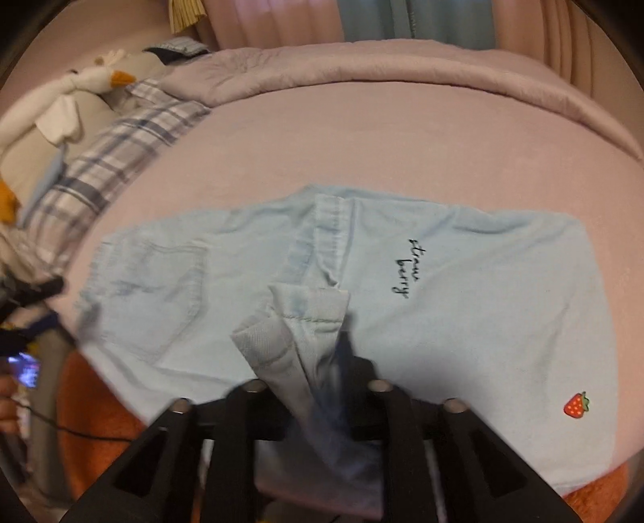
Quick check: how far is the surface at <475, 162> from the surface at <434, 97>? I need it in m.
0.298 m
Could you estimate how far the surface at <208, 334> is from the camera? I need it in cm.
15.9 cm
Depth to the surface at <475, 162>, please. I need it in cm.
23.6 cm
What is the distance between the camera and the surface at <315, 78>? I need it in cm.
51.3 cm
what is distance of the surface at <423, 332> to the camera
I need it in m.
0.130 m
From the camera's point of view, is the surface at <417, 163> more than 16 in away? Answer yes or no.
No
